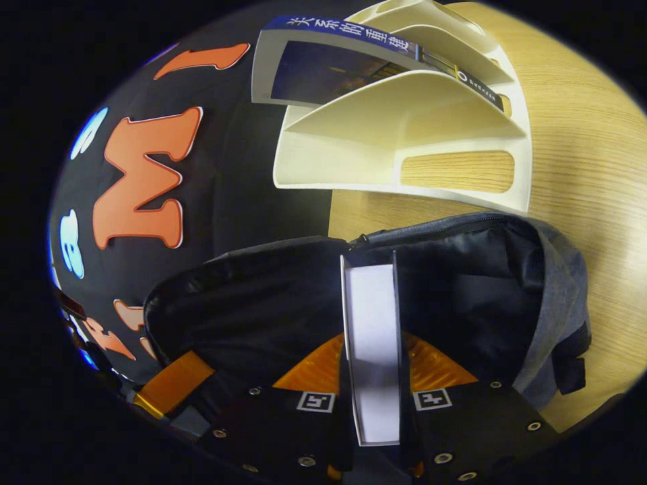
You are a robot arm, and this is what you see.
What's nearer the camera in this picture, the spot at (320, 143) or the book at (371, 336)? the book at (371, 336)
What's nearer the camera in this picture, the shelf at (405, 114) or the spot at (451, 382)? the spot at (451, 382)
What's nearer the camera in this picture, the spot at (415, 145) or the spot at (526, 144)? the spot at (526, 144)
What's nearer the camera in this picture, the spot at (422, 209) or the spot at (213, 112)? the spot at (422, 209)
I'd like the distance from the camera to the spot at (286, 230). 20.3 inches
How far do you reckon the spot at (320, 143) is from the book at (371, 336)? 9.8 inches
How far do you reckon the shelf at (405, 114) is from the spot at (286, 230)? 16.1 inches
